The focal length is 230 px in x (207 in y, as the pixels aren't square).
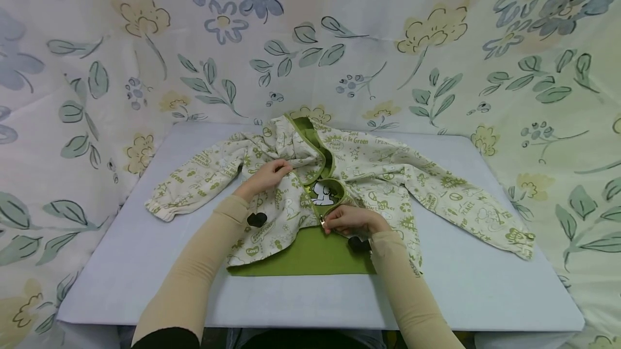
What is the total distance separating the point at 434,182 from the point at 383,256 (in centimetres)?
35.0

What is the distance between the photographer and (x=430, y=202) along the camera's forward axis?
23.35 inches

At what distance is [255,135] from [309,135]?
0.157m

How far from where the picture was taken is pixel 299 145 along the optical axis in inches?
22.49

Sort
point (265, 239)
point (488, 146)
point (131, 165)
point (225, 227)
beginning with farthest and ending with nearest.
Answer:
point (488, 146) > point (131, 165) > point (265, 239) > point (225, 227)

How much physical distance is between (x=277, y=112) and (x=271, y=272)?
1.643 feet

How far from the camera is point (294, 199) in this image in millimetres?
500

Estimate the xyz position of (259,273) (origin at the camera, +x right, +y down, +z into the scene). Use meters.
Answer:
(-0.106, 0.227, 0.468)

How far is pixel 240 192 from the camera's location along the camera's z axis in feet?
1.496

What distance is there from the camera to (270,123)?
0.608m

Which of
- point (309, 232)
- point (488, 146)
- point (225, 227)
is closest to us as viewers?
point (225, 227)

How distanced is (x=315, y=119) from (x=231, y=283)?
0.555m

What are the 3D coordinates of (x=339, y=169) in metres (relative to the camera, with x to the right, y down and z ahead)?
(0.073, -0.016, 0.582)

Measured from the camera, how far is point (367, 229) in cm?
48.1

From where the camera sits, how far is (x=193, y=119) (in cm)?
74.3

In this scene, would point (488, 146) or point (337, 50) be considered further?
point (488, 146)

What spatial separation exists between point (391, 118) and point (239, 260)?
0.623m

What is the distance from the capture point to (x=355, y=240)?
507mm

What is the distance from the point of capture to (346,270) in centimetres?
48.6

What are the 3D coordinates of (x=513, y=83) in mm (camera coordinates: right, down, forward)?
(541, -269, 605)

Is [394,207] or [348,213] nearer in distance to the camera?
[348,213]

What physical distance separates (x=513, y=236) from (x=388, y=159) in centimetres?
35.2
